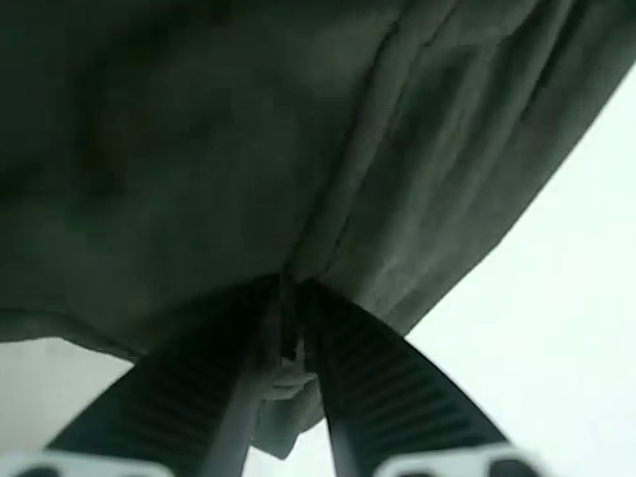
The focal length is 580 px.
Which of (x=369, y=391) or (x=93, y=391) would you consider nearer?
(x=369, y=391)

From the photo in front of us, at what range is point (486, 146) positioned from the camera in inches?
5.17

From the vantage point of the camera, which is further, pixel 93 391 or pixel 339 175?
pixel 93 391

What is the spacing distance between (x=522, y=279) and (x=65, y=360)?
11.7 centimetres

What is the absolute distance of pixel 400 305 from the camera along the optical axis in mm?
145

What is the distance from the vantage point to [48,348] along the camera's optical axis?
0.496 ft

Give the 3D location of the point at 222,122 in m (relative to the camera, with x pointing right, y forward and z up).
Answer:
(-0.020, 0.125, 0.025)

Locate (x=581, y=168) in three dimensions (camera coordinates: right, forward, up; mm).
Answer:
(61, 134, 16)

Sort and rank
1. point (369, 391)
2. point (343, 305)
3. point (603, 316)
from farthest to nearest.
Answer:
1. point (603, 316)
2. point (343, 305)
3. point (369, 391)

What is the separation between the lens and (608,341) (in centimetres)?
14.6

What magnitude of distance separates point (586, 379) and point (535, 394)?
0.01 metres

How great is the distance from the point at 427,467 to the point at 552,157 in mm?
84

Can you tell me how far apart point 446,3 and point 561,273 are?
70 mm

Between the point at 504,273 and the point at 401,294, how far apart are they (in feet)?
0.08

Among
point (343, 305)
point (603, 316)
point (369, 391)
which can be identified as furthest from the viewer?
point (603, 316)

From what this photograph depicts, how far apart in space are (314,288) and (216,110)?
0.04 meters

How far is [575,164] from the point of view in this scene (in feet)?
0.44

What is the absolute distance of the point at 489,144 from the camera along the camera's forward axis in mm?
131

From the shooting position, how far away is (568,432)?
6.04 inches

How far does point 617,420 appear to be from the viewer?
5.99 inches

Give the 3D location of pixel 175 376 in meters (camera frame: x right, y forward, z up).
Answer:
(-0.024, 0.099, -0.023)

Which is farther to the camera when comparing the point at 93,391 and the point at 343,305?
the point at 93,391

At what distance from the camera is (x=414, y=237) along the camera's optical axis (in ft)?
0.45
